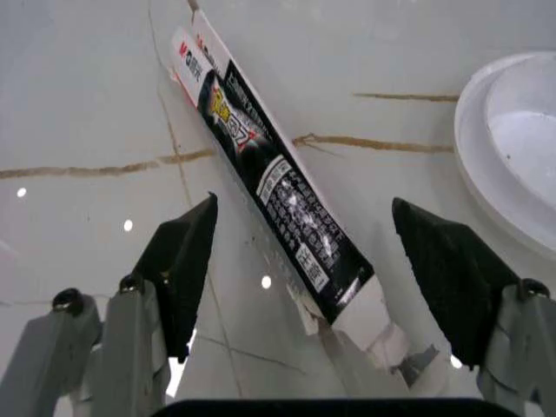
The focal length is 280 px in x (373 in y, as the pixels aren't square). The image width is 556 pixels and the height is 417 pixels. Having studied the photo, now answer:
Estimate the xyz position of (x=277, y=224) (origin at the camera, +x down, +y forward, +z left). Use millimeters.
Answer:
(5, 121, -1)

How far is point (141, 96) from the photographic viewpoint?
19.4 centimetres

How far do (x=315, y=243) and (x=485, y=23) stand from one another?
18.1cm

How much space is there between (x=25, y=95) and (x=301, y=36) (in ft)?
0.677

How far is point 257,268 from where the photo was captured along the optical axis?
13.7 centimetres

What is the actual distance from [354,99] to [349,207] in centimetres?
5.8

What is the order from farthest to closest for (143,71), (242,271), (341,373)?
(143,71), (242,271), (341,373)

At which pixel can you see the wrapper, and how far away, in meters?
[270,179], 0.126 meters

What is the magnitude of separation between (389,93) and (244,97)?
0.298 feet

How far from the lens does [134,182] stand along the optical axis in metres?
0.165

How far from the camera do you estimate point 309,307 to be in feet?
0.394

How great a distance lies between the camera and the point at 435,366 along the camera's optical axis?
0.367 feet

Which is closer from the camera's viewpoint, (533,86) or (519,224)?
(519,224)

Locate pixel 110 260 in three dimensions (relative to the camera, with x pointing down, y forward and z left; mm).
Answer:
(20, 147, 86)

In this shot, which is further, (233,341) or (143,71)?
(143,71)

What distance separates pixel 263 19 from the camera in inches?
8.45

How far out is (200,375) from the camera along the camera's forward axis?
0.396 feet

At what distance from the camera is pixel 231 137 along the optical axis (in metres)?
0.141
